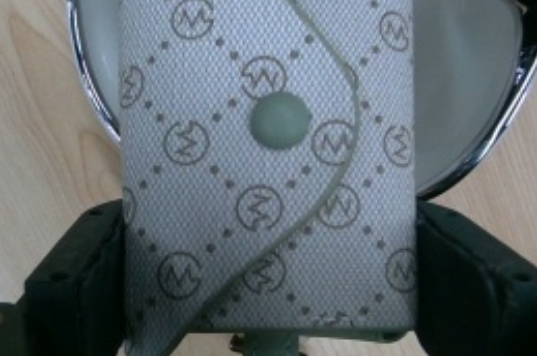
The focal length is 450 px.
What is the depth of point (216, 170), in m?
0.074
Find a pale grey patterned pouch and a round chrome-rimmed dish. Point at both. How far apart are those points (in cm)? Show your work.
Pale grey patterned pouch: pixel (268, 139), depth ~ 7.3 cm
Round chrome-rimmed dish: pixel (515, 46), depth ~ 10.7 cm
Offset across the image ~ 6.7 cm
Depth offset = 10.7 - 7.3 = 3.4 cm
Distance = sqrt(offset across the image**2 + depth offset**2) = sqrt(6.7**2 + 3.4**2) = 7.5 cm
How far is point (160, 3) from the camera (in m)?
0.075
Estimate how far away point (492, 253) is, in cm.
7.1
